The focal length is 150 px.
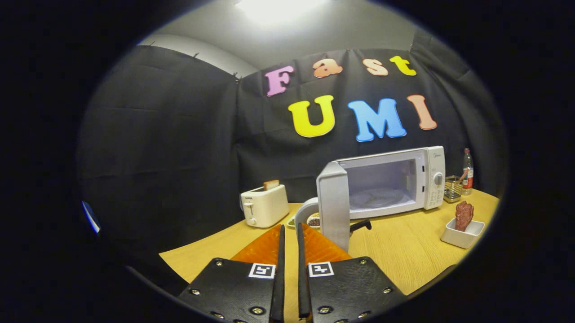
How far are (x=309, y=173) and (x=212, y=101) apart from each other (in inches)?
36.72

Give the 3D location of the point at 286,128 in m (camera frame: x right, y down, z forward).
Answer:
(-0.039, -0.298, 0.954)

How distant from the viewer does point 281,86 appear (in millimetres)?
985

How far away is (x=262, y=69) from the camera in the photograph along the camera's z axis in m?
1.088

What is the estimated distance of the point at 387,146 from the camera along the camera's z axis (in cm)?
72.0

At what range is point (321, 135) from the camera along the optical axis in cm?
87.0

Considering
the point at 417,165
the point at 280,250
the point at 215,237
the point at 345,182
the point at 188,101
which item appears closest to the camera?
the point at 280,250

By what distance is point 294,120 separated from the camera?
93.8 centimetres

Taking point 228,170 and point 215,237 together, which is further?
point 228,170

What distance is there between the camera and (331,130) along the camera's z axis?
0.848m

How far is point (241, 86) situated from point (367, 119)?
1.103 meters

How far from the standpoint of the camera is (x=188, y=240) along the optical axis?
22.74 inches

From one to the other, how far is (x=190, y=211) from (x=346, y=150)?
3.253 ft

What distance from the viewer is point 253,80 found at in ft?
3.520

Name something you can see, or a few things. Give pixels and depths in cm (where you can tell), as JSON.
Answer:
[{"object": "small white square dish", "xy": [462, 233]}, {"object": "wooden table", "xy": [404, 251]}, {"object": "white toaster", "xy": [264, 205], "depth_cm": 51.5}, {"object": "reddish chunk", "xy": [463, 216]}, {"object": "white microwave", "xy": [391, 184]}]

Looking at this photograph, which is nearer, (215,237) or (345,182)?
(345,182)

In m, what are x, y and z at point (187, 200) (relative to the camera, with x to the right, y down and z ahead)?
(-0.591, 0.216, 0.656)

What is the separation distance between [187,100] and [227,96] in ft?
1.249
